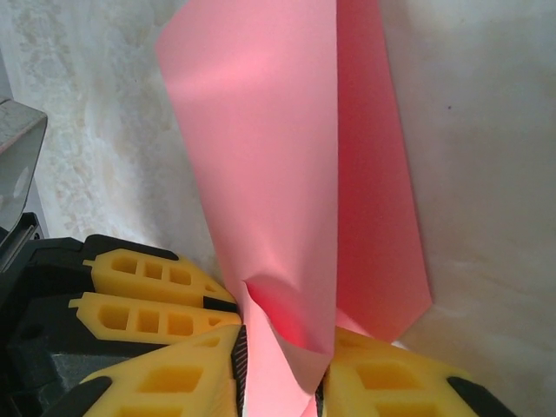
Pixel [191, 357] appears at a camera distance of 2.8 inches.
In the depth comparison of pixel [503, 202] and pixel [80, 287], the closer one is pixel [503, 202].
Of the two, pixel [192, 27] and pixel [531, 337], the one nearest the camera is pixel [531, 337].
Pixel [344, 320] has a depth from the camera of 4.0 inches.
